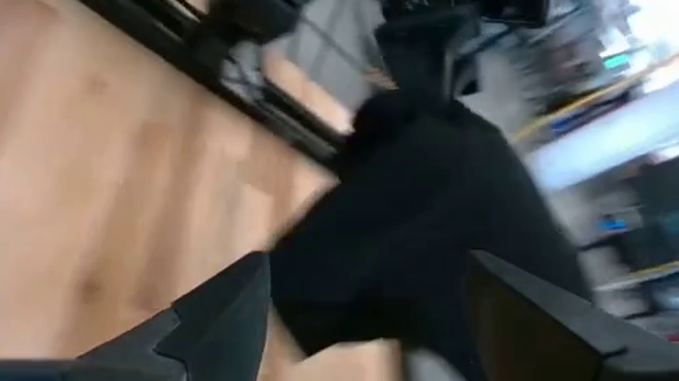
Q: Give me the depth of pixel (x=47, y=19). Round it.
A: 16 in
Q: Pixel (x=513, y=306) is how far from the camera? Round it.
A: 3 in
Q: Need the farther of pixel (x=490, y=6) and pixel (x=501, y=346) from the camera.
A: Pixel (x=490, y=6)
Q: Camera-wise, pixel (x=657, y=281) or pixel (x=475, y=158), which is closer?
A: Pixel (x=475, y=158)
